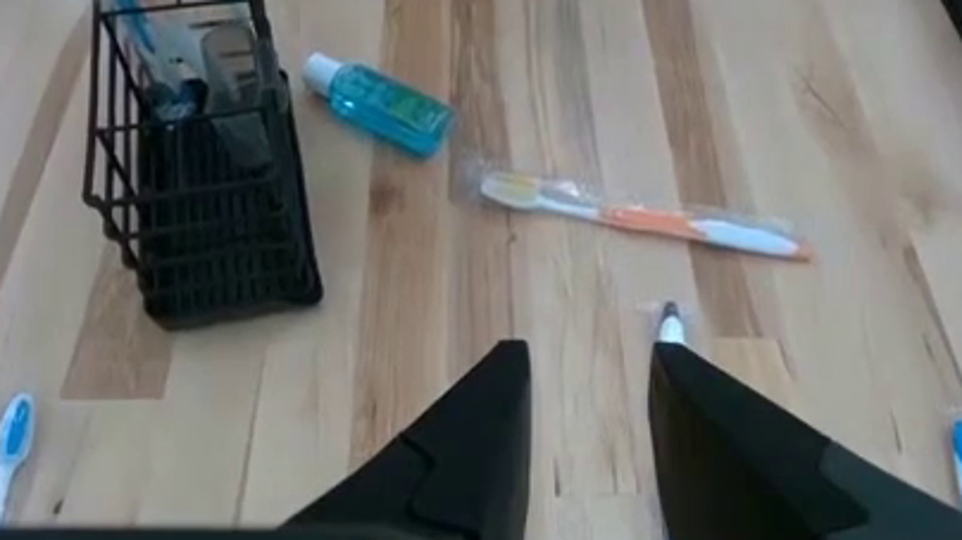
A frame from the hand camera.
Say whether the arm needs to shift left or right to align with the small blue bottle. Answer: left
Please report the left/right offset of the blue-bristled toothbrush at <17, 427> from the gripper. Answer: 22.7 cm to the left
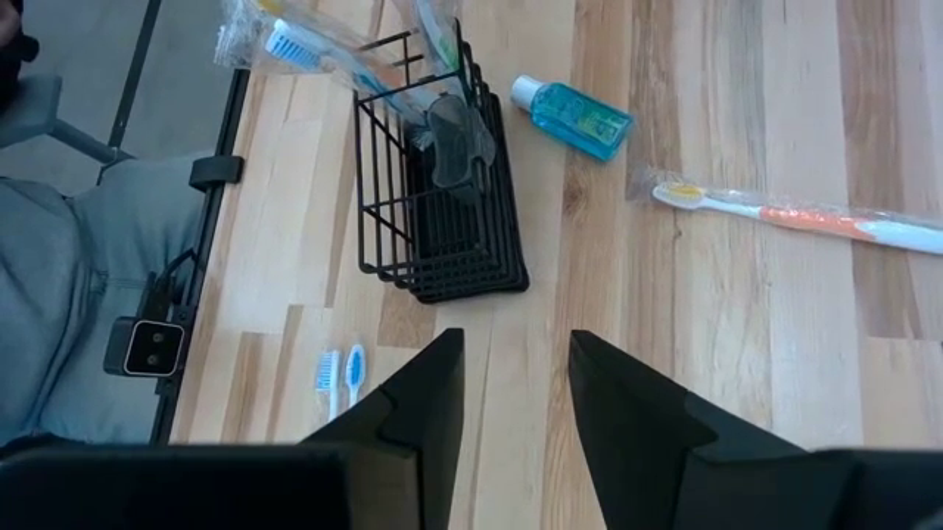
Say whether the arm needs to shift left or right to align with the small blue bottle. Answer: right
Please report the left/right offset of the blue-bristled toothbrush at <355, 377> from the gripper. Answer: 9.7 cm to the left
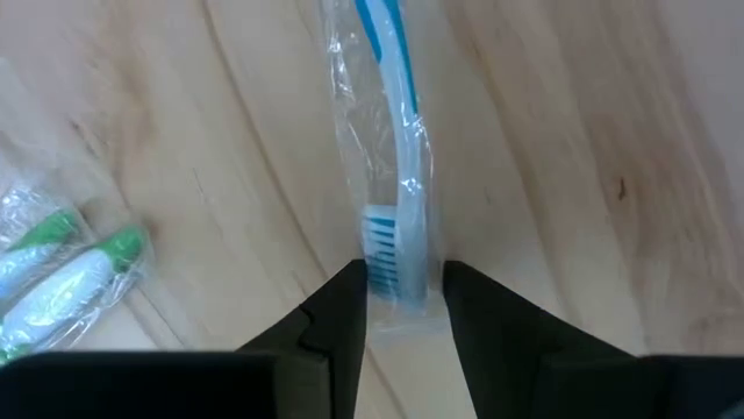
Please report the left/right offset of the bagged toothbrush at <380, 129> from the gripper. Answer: 0.9 cm to the left
